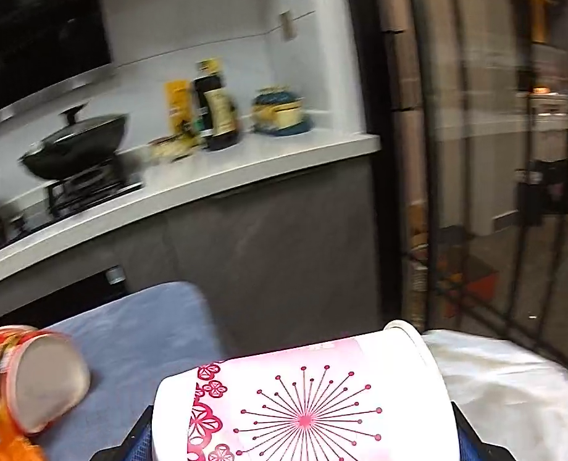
The spot at (270, 347) is farther from the camera than the spot at (471, 194) by 27.6 centimeters.
The camera's distance to the spot at (344, 376) comes out to 9.8 centimeters.
From where the picture was taken, the spot at (482, 352) is about 29.1 centimeters away.
Of the two, the spot at (210, 345) and the spot at (204, 123), the farther is the spot at (204, 123).
The distance from the camera to the spot at (155, 442) is 9.2 centimeters.
Measured in 3D, the distance from the spot at (270, 347) to the spot at (155, 442) is 93.1 centimeters.
